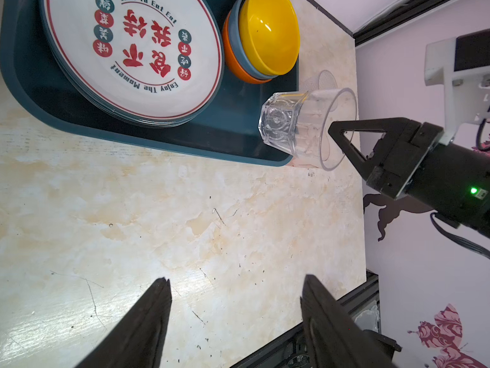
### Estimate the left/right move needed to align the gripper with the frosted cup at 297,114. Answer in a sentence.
The side-to-side move that centers the gripper on the frosted cup at 297,114 is 7.6 cm right.

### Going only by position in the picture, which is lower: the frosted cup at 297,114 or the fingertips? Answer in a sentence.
The fingertips are lower in the picture.

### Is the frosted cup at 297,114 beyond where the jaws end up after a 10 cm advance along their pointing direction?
Yes.

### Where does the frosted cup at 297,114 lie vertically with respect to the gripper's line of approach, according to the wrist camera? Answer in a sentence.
On the wrist cam picture, the frosted cup at 297,114 is away from where the fingers aim, vertically, by 3.0 cm up.

